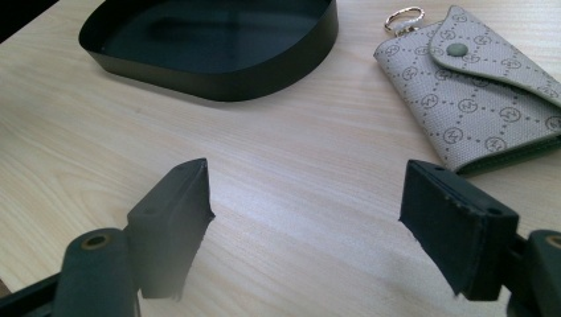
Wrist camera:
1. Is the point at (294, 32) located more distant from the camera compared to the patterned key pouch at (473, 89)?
Yes
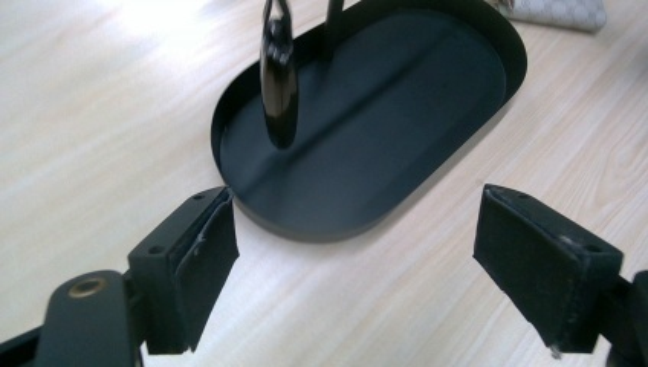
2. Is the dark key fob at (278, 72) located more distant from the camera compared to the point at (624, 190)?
No
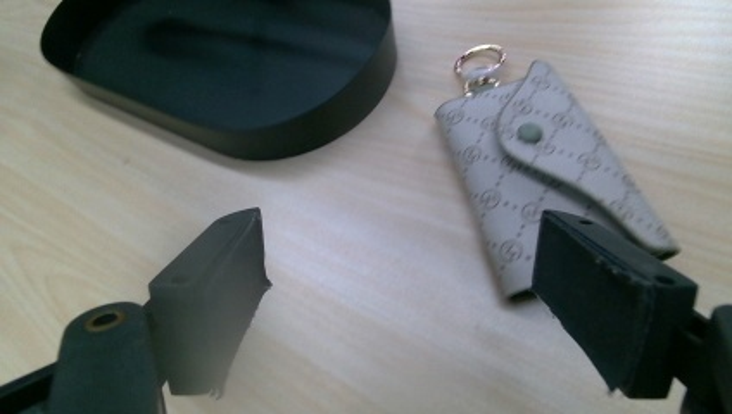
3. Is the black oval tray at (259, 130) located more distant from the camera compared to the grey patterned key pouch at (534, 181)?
Yes
